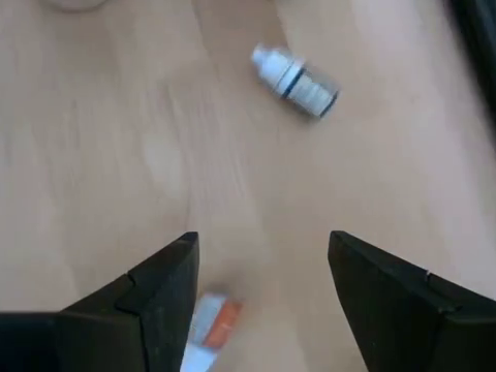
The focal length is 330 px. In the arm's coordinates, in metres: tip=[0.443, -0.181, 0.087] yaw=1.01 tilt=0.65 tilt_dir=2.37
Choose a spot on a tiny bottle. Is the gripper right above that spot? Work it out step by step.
Tiny bottle: at (208, 330)
Where the gripper would land: (232, 257)
Error right in the image: about -0.012 m
Error up in the image: about -0.034 m
Image right, in the arm's axes = (cos(yaw), sin(yaw)) = (cos(1.01), sin(1.01)) = (0.532, 0.847)
Image up, in the arm's axes = (-sin(yaw), cos(yaw)) = (-0.847, 0.532)
Move = error right * image right + error up * image up = -0.012 * (0.532, 0.847) + (-0.034) * (-0.847, 0.532) = (0.022, -0.028) m
New position = tip + move = (0.443, -0.181) + (0.022, -0.028) = (0.465, -0.209) m
Distance to move = sqrt(0.022^2 + (-0.028)^2) = 0.036 m
Lined up (within 0.02 m)? 0.036 >= 0.02, so no
